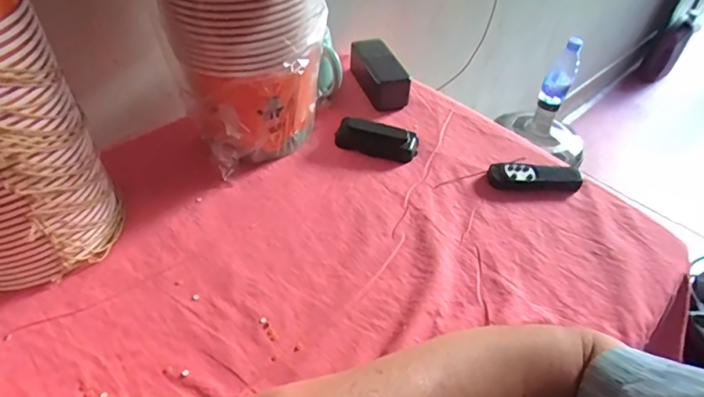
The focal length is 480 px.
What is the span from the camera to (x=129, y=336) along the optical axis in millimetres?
429

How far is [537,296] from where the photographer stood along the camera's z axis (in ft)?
1.588

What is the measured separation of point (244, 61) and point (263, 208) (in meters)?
0.164

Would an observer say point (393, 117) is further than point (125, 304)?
Yes

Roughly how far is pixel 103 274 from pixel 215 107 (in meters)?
0.215

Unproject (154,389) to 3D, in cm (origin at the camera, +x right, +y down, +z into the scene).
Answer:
(-16.4, 15.9, 39.6)

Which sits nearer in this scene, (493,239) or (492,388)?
(492,388)

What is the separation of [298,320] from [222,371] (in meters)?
0.080

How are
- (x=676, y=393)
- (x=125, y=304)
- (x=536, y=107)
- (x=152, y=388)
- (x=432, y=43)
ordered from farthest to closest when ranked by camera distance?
(x=536, y=107) → (x=432, y=43) → (x=125, y=304) → (x=152, y=388) → (x=676, y=393)

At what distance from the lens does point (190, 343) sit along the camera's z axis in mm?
428

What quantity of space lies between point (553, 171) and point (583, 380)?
350mm

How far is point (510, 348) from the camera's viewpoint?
0.335 m

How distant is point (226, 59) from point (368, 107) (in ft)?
0.846

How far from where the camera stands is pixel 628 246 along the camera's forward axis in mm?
541

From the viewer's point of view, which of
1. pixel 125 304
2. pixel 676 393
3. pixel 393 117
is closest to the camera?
pixel 676 393

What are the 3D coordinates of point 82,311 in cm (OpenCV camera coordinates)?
(-25.2, 10.5, 44.4)

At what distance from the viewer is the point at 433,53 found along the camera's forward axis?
3.329 feet

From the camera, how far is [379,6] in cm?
106.5

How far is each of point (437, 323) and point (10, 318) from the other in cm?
39.7

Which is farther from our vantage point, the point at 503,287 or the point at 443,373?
the point at 503,287

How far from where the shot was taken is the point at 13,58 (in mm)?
360

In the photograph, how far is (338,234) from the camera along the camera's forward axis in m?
0.528

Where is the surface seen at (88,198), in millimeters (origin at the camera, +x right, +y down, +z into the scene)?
(-260, 0, 468)
